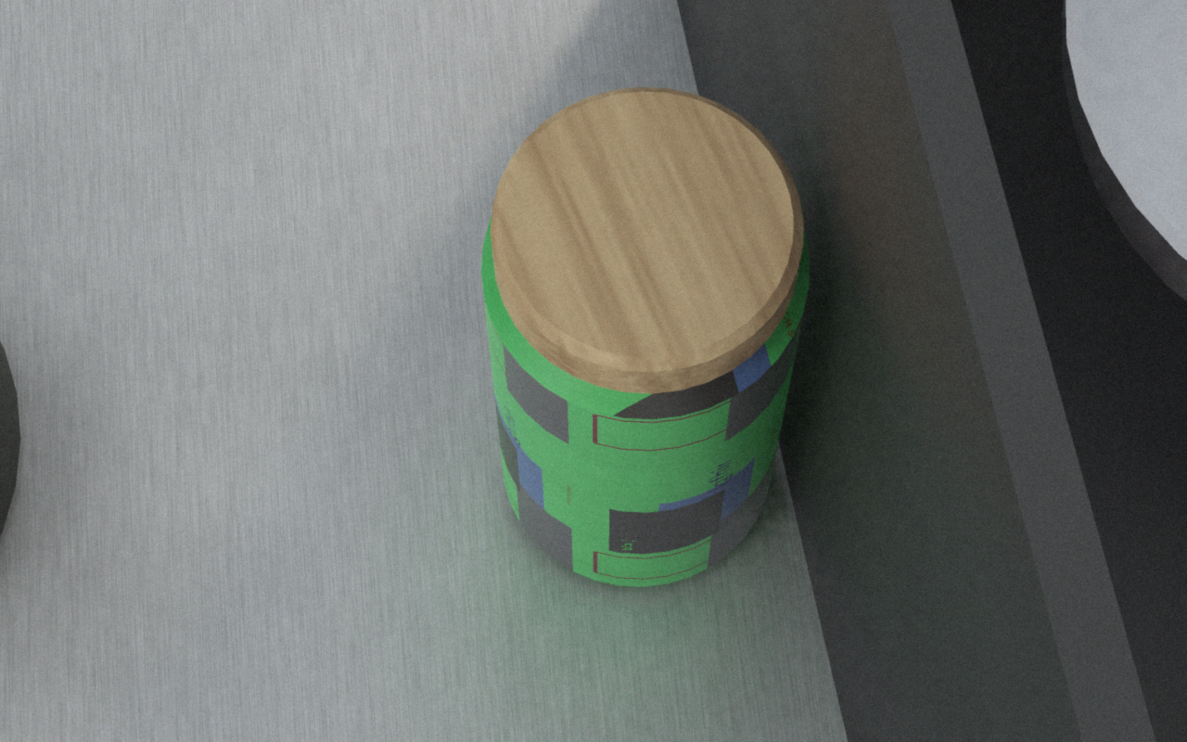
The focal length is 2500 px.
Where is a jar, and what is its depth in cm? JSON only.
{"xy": [643, 330], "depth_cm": 45.4}
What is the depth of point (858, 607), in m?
0.52
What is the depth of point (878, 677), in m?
0.51
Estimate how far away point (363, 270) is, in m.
0.61
